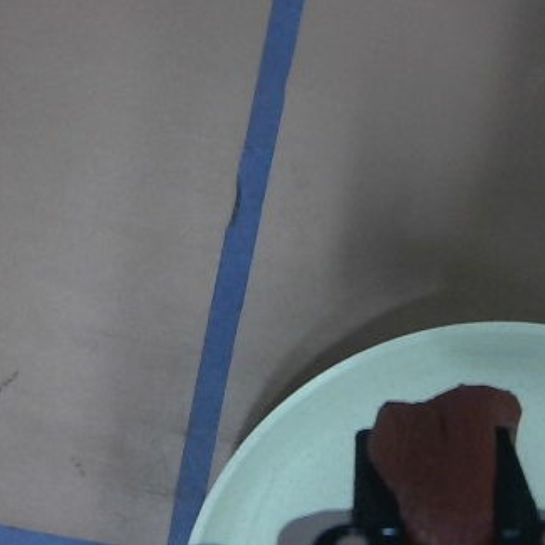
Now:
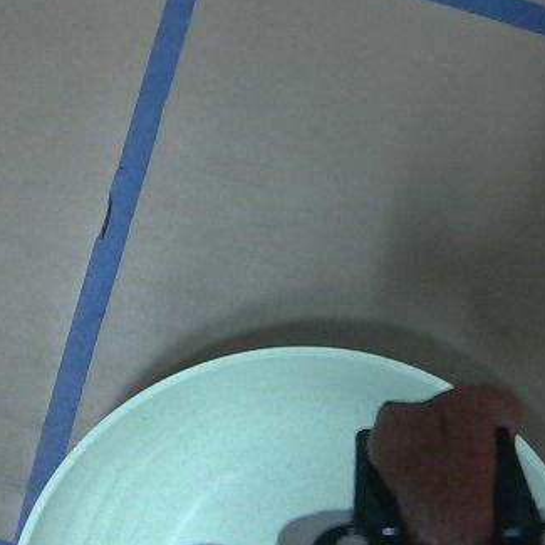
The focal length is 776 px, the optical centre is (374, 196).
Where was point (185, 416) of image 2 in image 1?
[342, 407]
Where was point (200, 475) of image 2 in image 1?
hidden
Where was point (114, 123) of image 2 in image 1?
[236, 99]
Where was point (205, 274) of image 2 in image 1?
[346, 254]
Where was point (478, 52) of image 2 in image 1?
out of view
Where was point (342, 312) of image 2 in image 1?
[497, 283]
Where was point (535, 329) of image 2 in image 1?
out of view
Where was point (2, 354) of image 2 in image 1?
[137, 358]
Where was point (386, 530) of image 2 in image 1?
on the gripper
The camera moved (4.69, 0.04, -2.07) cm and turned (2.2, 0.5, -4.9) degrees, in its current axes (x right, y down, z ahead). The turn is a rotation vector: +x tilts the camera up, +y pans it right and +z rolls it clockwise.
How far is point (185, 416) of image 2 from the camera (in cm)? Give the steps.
Match in image 1: (342, 407)
Lens distortion: small
Without the rotation = (342, 407) rotated by (-2.2, -0.5, 4.9) degrees = (315, 436)
Parallax in x = 315 − 185 = 130 px
Pixels from centre = 315 − 374 = -59 px
Depth = (focal length × move right − pixels from centre × move ahead) ÷ parallax = (776 × 4.69 − (-59) × (-2.07)) ÷ 130 = (3639.44 − 122.13) ÷ 130 = 3517.31 ÷ 130 = 27.1 cm
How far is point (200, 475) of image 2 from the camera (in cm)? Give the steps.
Match in image 1: hidden, so can't triangulate
Depth ≈ 27.6 cm
